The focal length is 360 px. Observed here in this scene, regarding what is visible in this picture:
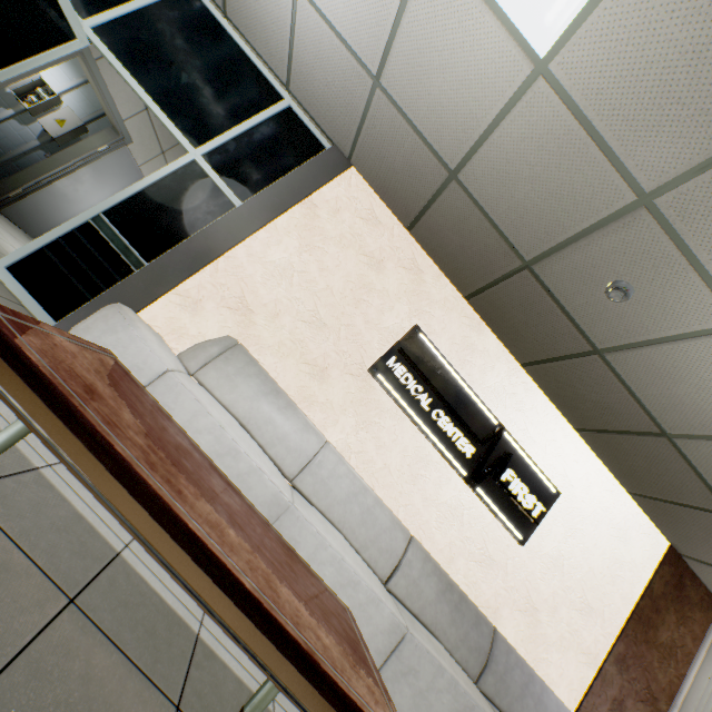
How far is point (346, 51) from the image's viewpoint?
3.00 metres

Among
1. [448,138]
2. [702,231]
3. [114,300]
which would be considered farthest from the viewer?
[114,300]

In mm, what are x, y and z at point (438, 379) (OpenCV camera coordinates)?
(876, 253, 3764)

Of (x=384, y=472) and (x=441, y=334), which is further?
(x=441, y=334)

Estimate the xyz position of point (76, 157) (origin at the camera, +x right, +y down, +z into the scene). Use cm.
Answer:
(-423, -300, 538)

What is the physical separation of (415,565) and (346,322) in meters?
2.37

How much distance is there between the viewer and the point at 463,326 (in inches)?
157

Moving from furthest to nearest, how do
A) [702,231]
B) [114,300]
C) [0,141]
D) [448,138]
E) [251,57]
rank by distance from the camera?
[0,141] > [251,57] > [114,300] > [448,138] > [702,231]

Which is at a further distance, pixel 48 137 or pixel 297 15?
pixel 48 137

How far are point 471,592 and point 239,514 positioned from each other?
3294mm

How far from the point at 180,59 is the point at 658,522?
734 centimetres

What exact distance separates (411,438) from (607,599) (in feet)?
9.56

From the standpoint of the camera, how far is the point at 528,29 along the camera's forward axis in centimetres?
201

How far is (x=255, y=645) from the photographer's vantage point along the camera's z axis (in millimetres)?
888

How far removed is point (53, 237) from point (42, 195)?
3312mm

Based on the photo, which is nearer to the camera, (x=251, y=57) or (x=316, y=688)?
(x=316, y=688)

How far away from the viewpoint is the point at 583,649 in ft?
12.4

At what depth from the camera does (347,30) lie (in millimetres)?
2859

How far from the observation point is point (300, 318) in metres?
3.54

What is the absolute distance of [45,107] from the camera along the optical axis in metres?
5.58

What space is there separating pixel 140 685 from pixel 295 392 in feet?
7.84

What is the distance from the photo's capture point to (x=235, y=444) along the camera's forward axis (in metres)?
2.37

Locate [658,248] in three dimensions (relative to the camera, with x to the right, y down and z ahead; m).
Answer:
(1.92, -0.68, 2.27)
